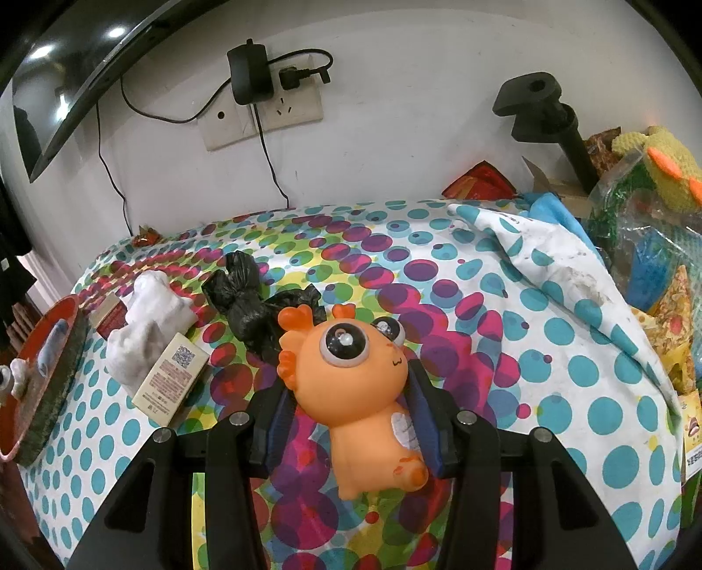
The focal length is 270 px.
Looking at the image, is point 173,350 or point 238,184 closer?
point 173,350

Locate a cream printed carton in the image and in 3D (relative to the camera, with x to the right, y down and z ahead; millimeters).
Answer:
(169, 379), at (-115, 52, 138)

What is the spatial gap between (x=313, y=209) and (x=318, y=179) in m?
0.04

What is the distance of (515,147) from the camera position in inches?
9.47

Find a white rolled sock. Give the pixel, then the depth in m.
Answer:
(145, 325), 0.147 m

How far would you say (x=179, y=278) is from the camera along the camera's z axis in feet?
0.93

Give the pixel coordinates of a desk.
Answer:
[571, 417]

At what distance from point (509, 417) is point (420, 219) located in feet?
0.71

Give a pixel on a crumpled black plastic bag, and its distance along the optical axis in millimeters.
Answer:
[246,303], 173 millimeters

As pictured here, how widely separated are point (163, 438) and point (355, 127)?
1.052ft

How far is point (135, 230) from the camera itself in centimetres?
41.5

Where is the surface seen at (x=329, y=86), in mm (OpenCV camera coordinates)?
(-23, -234, 231)

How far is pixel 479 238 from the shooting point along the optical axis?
229 millimetres

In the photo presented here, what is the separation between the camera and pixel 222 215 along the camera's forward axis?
37.3cm

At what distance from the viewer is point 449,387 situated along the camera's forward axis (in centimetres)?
13.7

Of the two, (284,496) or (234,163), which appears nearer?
(284,496)

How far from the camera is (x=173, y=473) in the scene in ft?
0.17

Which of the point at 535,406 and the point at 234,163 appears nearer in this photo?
the point at 535,406

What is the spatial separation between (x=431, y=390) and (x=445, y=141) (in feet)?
0.93

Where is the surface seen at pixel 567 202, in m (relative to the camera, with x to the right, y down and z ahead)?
(0.231, -0.101, 0.205)

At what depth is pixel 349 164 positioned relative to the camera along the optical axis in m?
0.30
